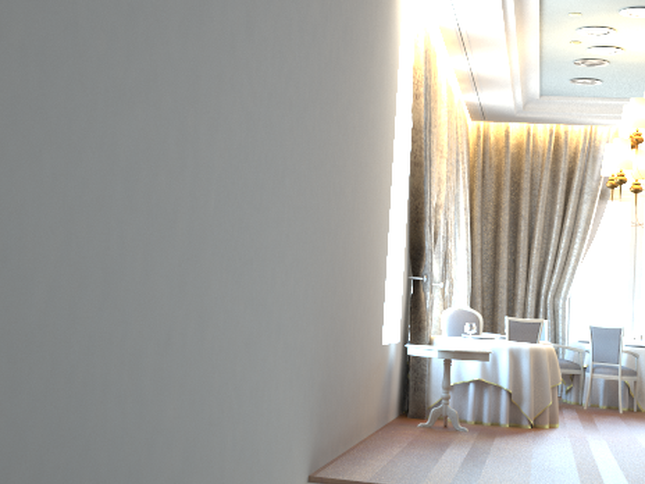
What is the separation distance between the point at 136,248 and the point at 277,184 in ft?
7.51

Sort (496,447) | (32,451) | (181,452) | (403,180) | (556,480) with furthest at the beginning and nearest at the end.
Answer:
1. (403,180)
2. (496,447)
3. (556,480)
4. (181,452)
5. (32,451)

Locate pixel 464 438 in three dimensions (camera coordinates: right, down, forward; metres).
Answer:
(1.25, 1.74, 11.24)

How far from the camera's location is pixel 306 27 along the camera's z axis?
7090 millimetres

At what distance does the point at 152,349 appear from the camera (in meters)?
4.58

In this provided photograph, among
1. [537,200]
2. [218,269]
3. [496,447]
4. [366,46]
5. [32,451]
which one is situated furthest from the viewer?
[537,200]

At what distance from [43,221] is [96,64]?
60cm

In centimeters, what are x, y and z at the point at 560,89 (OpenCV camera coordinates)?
(333, -214, 1743)

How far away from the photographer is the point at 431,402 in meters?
13.1

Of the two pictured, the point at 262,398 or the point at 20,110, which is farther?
the point at 262,398

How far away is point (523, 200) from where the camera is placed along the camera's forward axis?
18920mm

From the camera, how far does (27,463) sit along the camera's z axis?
3501 mm

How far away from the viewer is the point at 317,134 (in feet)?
25.0

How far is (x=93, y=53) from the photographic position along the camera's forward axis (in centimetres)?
378

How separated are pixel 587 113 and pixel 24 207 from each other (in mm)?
15566

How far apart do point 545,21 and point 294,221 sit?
7289 millimetres

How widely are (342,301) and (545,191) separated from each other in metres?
10.5

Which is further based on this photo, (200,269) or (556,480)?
(556,480)

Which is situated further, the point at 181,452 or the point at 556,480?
the point at 556,480

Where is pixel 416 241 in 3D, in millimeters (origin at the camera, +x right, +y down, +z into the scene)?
(984, -15, 13151)

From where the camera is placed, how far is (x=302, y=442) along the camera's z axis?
25.3ft

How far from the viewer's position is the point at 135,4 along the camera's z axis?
163 inches

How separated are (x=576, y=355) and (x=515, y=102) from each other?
3590 mm
